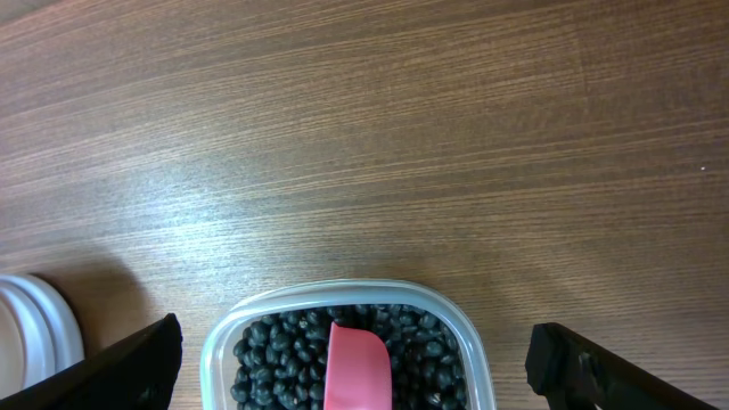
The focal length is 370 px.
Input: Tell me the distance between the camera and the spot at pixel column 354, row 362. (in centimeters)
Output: That's 19.2 centimetres.
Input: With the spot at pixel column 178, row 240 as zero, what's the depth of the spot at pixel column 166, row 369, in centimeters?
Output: Close to -21.9 centimetres.
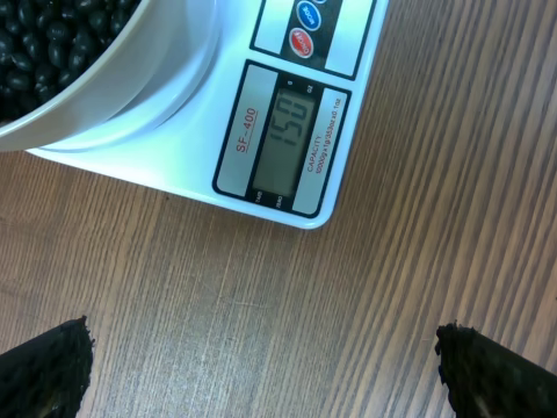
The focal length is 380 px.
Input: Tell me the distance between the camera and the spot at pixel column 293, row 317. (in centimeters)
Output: That's 20.6 centimetres.
